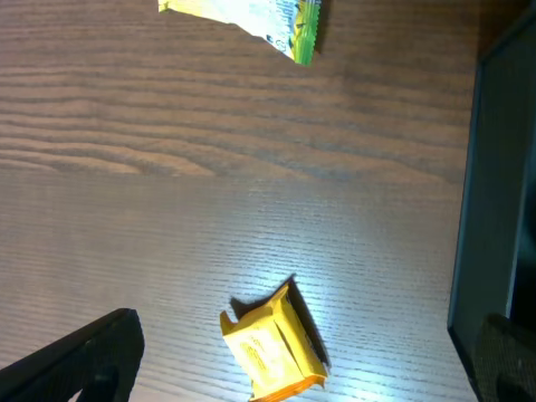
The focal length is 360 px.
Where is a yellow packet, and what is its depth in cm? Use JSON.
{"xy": [266, 340], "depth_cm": 24.4}
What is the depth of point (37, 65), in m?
0.281
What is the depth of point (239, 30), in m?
0.251
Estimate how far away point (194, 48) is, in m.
0.258
